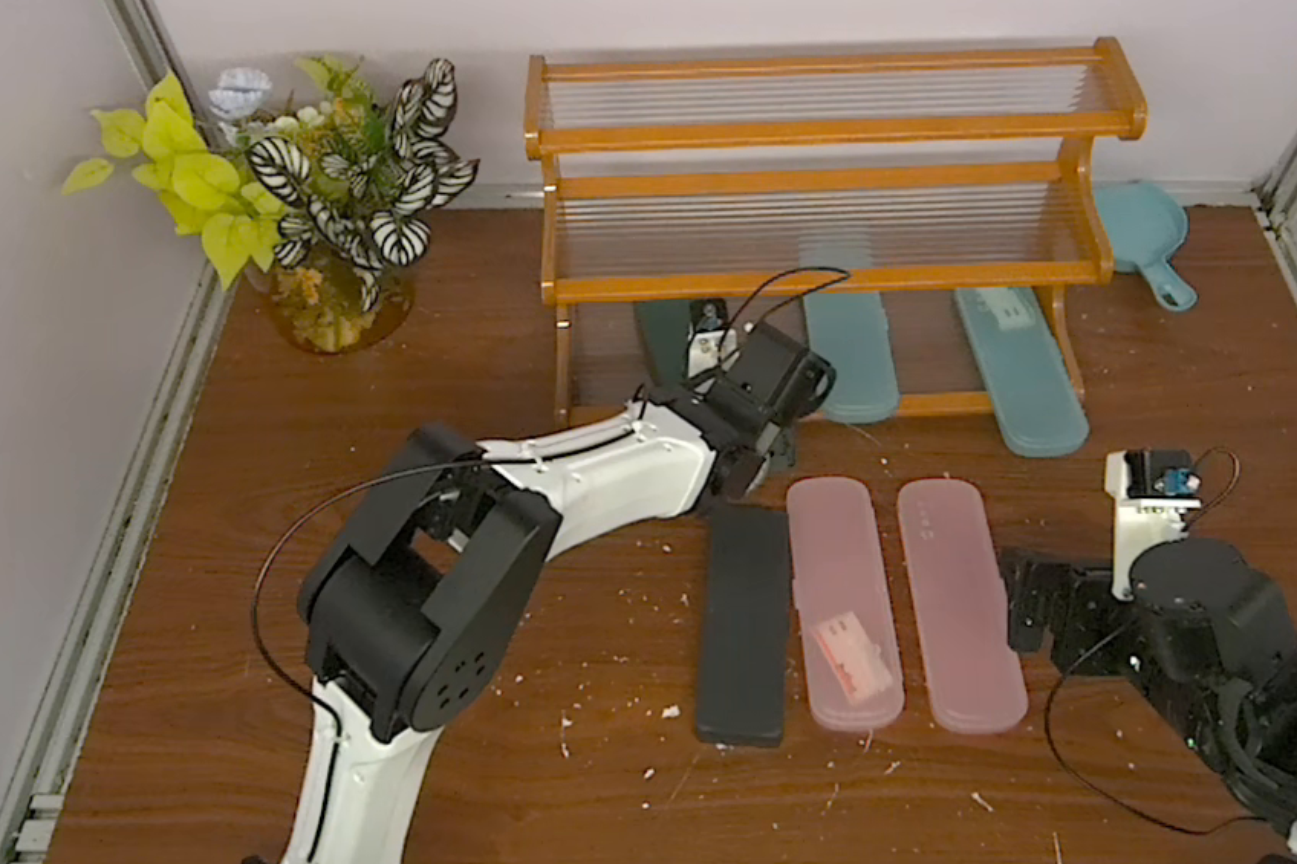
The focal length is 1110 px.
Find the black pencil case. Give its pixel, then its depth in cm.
(745, 575), 92.4 cm
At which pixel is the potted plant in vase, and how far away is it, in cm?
(325, 181), 90.4 cm
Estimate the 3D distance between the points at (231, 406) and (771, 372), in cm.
60.2
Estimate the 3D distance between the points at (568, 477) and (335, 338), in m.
0.597
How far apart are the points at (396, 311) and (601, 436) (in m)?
0.548
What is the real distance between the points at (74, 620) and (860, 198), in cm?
80.2
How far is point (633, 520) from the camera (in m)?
0.672
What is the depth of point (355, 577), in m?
0.552
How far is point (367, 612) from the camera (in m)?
0.542
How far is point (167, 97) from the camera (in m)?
0.942
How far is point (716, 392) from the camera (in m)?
0.794
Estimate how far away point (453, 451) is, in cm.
56.4
